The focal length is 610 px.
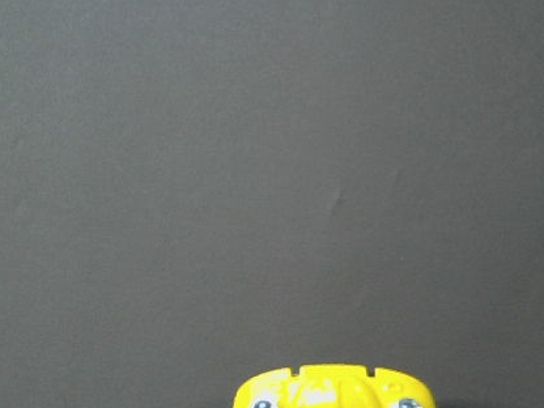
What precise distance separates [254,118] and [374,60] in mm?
44

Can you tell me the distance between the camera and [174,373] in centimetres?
19.1

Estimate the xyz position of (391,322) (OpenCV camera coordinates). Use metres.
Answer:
(0.037, 0.037, 0.191)

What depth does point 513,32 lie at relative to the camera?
199 millimetres

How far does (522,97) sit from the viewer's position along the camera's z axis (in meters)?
0.20

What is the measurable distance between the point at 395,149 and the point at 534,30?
2.47 inches

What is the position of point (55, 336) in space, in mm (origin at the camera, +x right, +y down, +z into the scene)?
(-67, 41, 194)

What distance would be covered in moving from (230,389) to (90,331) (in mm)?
47

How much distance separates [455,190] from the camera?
0.19 meters

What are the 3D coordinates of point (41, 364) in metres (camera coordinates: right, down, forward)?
(-0.071, 0.049, 0.193)

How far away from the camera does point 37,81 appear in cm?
20.2

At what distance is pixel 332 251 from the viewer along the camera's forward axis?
19.4 centimetres

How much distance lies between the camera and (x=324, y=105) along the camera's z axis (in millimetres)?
198

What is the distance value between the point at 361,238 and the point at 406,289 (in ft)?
0.07

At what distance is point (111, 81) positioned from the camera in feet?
0.66

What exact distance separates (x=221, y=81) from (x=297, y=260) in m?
0.06

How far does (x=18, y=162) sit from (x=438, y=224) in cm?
13.7

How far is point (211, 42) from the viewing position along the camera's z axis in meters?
0.20
